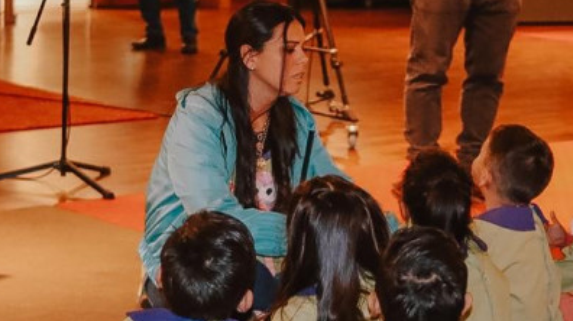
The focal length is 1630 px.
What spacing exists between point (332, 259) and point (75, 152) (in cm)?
353

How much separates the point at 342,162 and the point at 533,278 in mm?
2641

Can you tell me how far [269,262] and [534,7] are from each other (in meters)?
9.33

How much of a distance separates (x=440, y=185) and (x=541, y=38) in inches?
331

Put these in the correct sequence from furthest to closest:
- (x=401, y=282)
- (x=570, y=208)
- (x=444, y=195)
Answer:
(x=570, y=208) > (x=444, y=195) > (x=401, y=282)

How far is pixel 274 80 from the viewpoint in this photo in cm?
388

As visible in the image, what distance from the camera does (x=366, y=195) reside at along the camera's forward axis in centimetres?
341

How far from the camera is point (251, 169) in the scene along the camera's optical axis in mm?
3937

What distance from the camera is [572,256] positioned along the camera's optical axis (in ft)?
13.7

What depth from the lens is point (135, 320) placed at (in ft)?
9.55

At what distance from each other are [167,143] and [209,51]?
617 cm

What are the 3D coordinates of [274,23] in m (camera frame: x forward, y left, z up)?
(3.89, 0.03, 0.33)

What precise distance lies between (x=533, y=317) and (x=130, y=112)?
3852 mm

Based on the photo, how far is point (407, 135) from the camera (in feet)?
20.2

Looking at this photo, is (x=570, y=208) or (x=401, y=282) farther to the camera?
(x=570, y=208)

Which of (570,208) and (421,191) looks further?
(570,208)

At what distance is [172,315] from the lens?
2.89 m

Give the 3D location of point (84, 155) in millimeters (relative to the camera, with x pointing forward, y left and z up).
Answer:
(6622, 815, 20)

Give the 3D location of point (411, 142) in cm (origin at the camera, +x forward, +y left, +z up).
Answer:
(611, -47, 7)

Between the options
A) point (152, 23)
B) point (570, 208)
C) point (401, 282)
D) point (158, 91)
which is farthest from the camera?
point (152, 23)

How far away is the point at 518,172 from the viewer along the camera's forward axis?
4.12 metres

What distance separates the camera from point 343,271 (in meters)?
3.26
